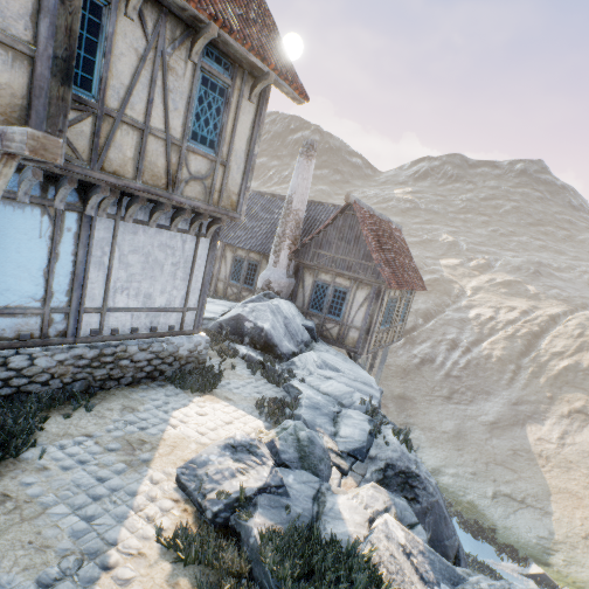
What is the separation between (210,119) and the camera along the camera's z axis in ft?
24.5

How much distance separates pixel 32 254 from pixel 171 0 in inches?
180

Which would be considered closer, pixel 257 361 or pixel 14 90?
pixel 14 90

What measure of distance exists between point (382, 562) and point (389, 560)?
111 mm

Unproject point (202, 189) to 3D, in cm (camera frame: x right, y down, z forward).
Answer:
(-188, -211, 772)

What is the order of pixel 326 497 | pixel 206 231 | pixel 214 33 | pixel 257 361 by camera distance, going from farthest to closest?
pixel 257 361
pixel 206 231
pixel 214 33
pixel 326 497

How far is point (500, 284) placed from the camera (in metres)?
55.9

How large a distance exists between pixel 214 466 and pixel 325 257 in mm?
11619

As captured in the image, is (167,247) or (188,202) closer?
(188,202)

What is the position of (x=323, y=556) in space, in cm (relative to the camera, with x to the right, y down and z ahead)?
(32, 300, 412)

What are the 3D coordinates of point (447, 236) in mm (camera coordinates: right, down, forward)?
(29506, -11019, 73789)

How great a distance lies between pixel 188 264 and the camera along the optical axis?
8659 millimetres

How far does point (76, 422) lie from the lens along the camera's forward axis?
6175mm

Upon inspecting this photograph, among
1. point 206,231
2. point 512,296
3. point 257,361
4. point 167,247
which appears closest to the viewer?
point 167,247

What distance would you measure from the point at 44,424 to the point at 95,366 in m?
1.45

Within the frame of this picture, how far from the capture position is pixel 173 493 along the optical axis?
509cm

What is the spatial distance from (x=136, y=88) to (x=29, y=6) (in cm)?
224

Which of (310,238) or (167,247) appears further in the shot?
(310,238)

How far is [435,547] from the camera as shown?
21.7 feet

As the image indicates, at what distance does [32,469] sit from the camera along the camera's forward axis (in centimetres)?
490

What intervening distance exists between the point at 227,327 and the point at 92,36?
8845 millimetres

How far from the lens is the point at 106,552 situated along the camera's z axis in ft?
13.0

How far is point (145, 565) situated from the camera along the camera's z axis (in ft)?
12.9
